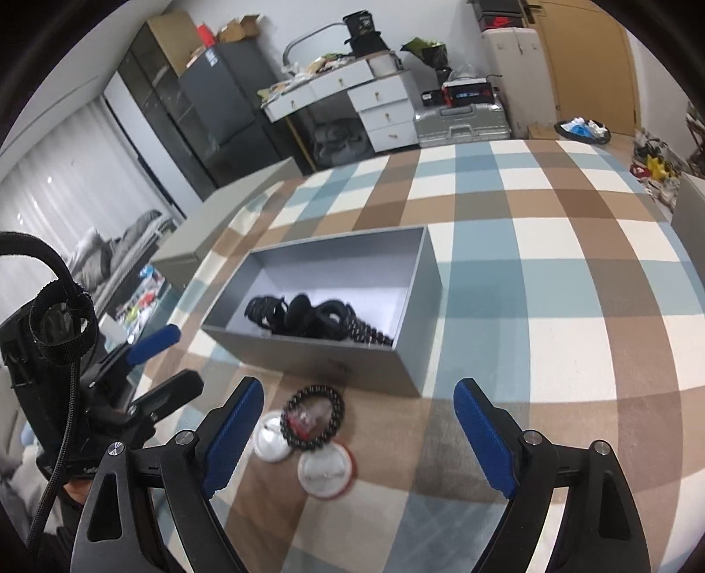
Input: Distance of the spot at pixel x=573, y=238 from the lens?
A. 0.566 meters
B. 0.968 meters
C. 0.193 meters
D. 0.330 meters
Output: C
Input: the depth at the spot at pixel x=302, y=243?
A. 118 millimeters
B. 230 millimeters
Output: B
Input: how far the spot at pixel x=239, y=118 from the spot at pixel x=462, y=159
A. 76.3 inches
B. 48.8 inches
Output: A
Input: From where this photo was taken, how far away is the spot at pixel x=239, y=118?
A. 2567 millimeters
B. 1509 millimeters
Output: B
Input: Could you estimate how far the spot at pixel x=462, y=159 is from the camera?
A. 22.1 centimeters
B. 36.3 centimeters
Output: B
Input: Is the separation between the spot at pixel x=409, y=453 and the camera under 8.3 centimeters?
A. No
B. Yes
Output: A
